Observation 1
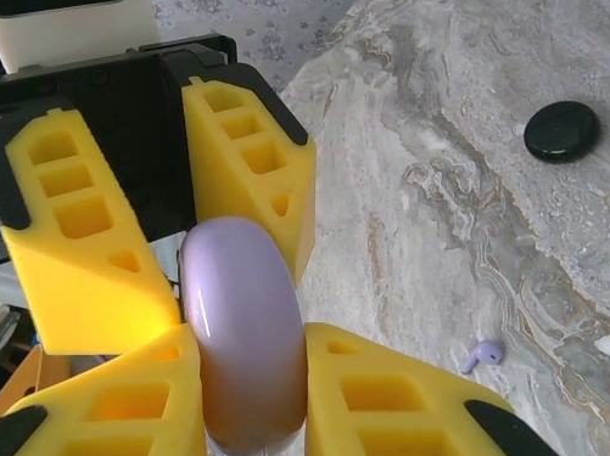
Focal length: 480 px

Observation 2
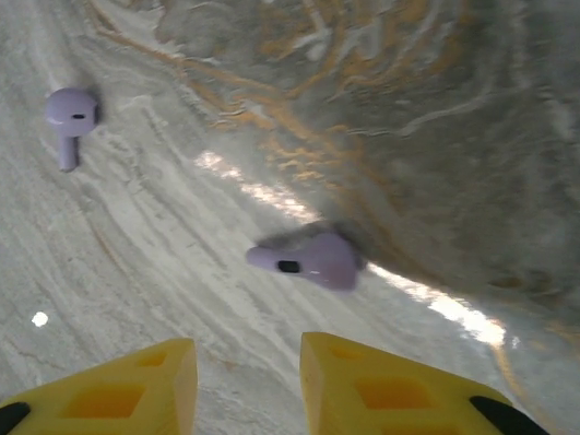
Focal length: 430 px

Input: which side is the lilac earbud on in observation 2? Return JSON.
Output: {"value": "left"}
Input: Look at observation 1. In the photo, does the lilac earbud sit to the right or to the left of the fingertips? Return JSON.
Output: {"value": "right"}
